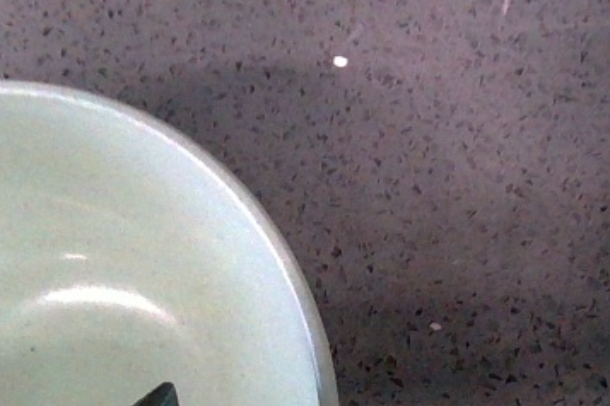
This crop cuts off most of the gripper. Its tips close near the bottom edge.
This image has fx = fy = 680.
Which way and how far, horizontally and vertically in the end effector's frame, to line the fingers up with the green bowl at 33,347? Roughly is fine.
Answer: The in-plane displacement from the gripper axis to the green bowl at 33,347 amounts to 4in left and 1in down.
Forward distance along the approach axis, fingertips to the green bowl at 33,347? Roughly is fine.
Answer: Looks like 2in.
